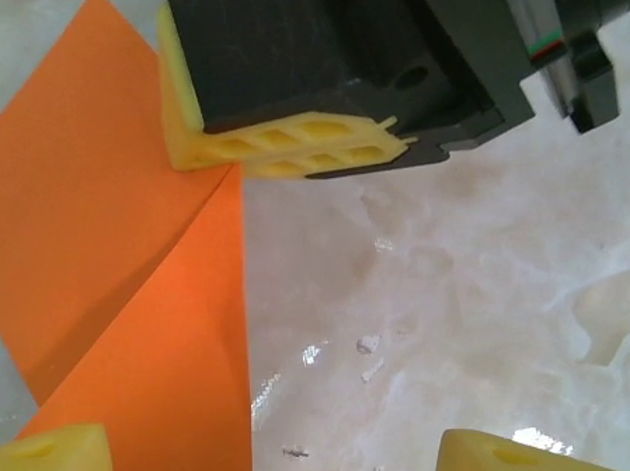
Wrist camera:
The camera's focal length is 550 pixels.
In this photo, of point [355, 121] and point [529, 400], the one closer to the camera is point [355, 121].
Checking point [584, 370] against point [518, 153], the one with less depth is point [584, 370].
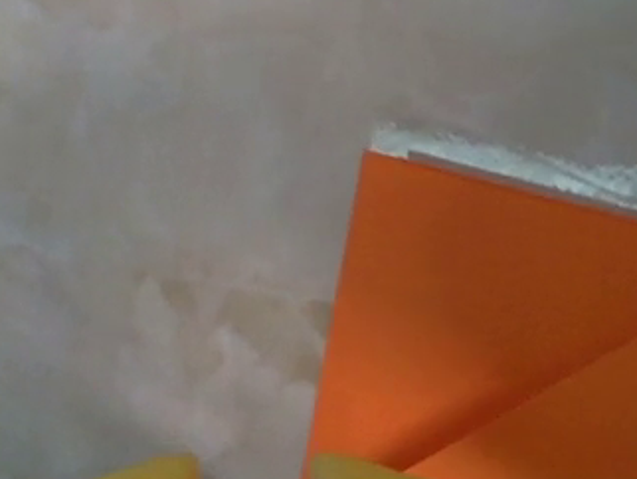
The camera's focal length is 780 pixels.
In this photo, of point [590, 244] and point [40, 412], the one closer to the camera is point [590, 244].
Checking point [167, 363] against point [351, 88], the one with less depth is point [351, 88].
